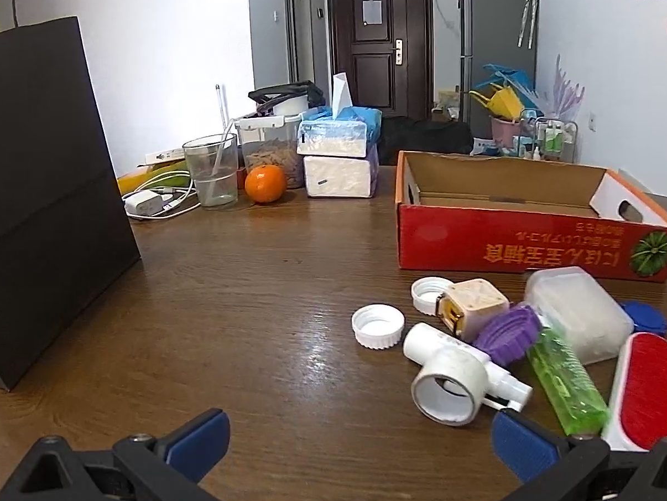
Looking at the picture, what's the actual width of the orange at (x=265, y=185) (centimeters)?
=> Roughly 6.5 cm.
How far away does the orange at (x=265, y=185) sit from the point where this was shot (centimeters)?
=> Roughly 58.1 cm.
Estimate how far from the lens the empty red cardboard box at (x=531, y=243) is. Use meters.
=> Roughly 0.387 m.
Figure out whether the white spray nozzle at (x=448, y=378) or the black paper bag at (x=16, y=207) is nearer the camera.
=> The white spray nozzle.
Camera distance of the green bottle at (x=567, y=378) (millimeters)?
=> Roughly 249 mm.
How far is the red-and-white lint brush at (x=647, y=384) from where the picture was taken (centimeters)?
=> Roughly 23.4 cm.
